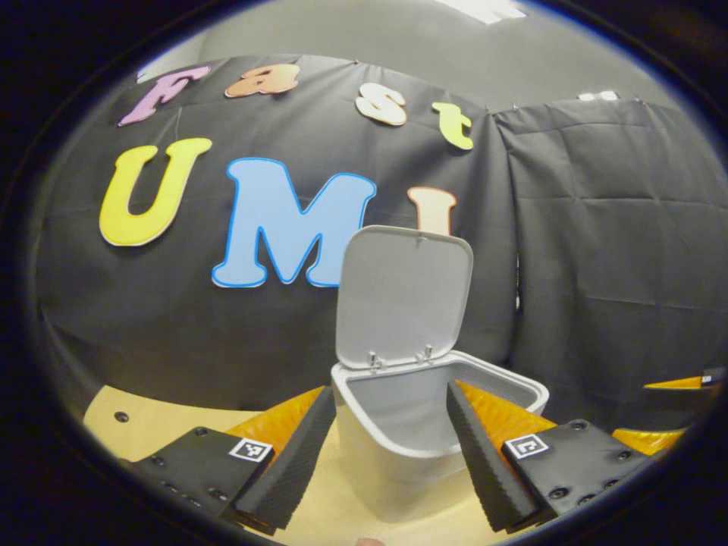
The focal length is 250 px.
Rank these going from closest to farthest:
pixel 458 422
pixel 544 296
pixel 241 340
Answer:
pixel 458 422 < pixel 241 340 < pixel 544 296

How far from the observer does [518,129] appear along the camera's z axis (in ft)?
2.421

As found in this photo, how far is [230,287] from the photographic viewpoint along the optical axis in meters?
0.484

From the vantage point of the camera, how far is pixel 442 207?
27.49 inches

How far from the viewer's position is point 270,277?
52.3 cm

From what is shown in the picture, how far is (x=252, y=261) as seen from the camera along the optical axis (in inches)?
19.75

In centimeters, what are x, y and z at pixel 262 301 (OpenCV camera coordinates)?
(-23.4, 7.2, 51.7)

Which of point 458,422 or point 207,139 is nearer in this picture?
point 458,422

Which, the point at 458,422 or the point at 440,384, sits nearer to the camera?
the point at 458,422

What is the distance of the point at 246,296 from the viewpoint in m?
0.501

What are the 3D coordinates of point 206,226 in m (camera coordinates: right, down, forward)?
(-0.352, -0.119, 0.449)

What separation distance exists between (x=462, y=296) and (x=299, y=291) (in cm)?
36.2

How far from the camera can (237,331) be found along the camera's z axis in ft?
1.618

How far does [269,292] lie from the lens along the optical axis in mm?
524

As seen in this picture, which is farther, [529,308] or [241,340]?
[529,308]

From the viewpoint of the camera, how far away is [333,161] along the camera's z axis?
0.562 metres

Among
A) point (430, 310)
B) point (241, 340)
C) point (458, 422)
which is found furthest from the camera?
point (241, 340)

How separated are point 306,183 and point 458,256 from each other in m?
0.404

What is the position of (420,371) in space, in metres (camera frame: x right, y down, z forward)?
(0.087, 0.175, 0.344)

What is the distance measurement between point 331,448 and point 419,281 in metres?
0.401

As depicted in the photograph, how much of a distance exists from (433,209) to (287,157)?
44.6cm

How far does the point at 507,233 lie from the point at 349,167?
2.050 ft

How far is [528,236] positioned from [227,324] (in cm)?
101.7
